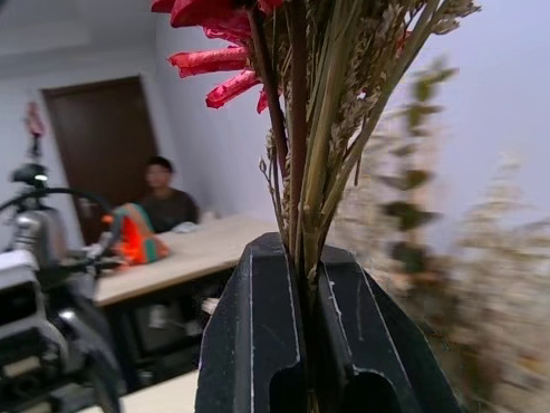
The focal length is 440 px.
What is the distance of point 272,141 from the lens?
8.9cm

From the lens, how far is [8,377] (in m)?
0.264

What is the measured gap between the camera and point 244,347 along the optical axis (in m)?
0.062

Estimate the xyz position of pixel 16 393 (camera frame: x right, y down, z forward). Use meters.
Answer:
(-0.163, 0.118, 0.267)

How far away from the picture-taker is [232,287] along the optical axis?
0.247ft

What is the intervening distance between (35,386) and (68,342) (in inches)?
1.28

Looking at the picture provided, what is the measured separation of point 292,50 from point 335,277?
1.71 inches

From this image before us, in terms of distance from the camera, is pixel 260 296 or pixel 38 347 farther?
pixel 38 347

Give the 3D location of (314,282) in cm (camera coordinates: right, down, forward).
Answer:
(0.7, 1.4, 8.1)

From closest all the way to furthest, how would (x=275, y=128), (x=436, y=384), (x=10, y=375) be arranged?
(x=436, y=384) → (x=275, y=128) → (x=10, y=375)

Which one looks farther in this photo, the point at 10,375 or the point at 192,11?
the point at 10,375

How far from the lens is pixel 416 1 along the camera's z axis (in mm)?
84

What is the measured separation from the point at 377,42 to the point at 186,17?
36 millimetres

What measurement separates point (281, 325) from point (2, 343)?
26.8cm

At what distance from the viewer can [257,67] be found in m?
0.092

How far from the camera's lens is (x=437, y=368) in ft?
0.210

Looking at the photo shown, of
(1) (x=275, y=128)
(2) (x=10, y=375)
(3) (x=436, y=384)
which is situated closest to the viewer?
(3) (x=436, y=384)

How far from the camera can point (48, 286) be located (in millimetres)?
298

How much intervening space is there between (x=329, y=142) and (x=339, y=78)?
0.039 feet

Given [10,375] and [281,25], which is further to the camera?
[10,375]

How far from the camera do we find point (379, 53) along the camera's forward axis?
0.082m

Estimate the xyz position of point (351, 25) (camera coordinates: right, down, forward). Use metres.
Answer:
(0.014, -0.033, 0.081)
